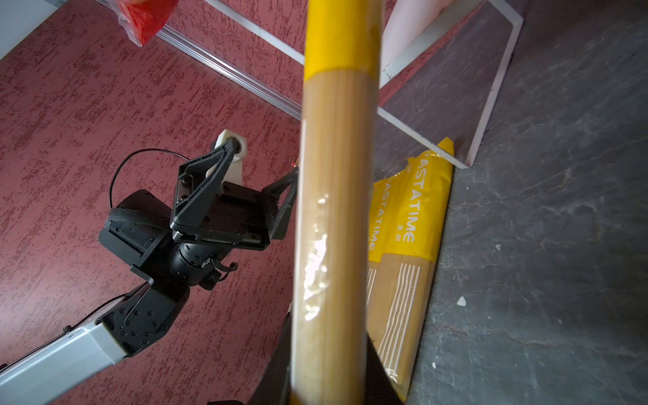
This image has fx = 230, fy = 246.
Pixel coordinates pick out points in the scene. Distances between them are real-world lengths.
Between the spot at pixel (x=520, y=316) and the spot at pixel (x=506, y=48), the distance is 312 mm.
The camera is separated from the spot at pixel (x=124, y=234) by 264 mm.
From the look of it, the spot at pixel (x=239, y=103) is 787 mm from the camera.
In camera coordinates, the yellow package near (x=336, y=175) has a depth of 53 mm.
